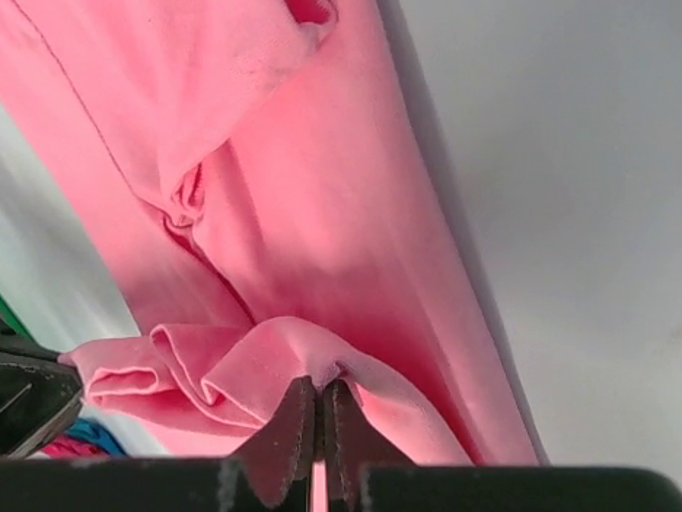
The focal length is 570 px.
The surface at (x=451, y=98) has a depth from the camera of 147 mm.
In the depth comparison of the surface at (x=408, y=204) and the surface at (x=67, y=161), the closer one is the surface at (x=408, y=204).
The distance from the camera to the surface at (x=507, y=232) is 158 mm.
The distance from the camera to the surface at (x=181, y=146) is 195 mm.
The 3D distance between the surface at (x=408, y=204) and the surface at (x=577, y=266) comes to 52 mm.
The z-distance from the camera to the surface at (x=105, y=38) is 206 mm.
